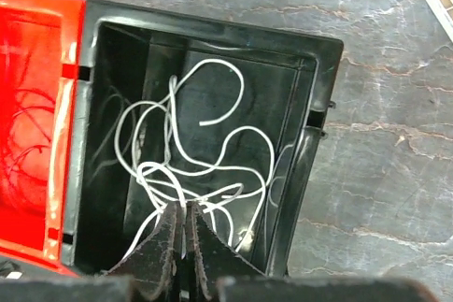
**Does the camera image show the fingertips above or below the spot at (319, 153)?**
below

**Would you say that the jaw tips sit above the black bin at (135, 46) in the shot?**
no

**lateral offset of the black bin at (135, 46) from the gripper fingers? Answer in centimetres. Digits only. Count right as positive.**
-2.8

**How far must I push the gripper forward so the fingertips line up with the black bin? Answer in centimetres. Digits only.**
11.4

